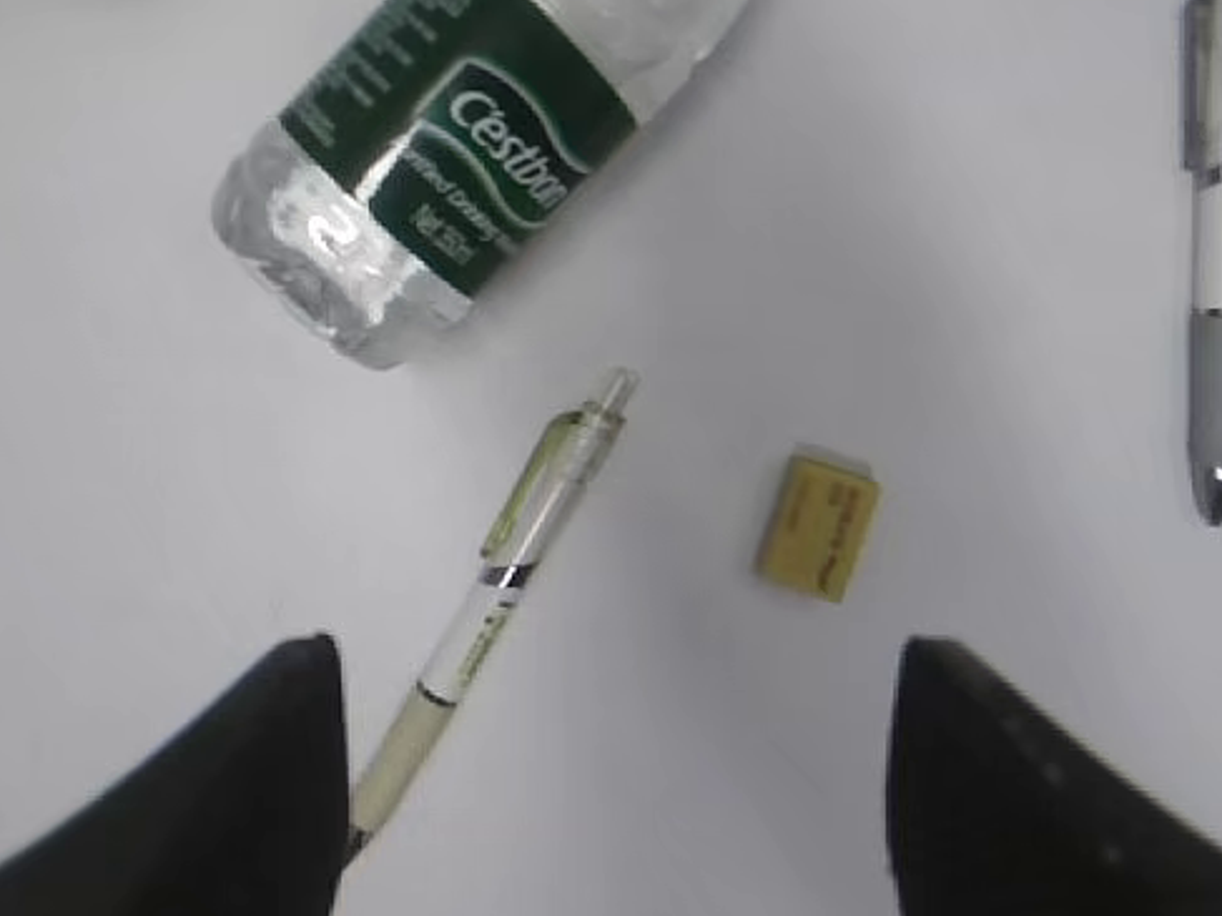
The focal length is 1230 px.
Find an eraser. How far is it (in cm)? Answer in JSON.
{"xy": [819, 530], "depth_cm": 30.2}
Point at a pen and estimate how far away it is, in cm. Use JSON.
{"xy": [1220, 101], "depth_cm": 29.0}
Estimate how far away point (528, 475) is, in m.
0.305
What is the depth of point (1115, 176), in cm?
30.2
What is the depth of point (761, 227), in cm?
30.2
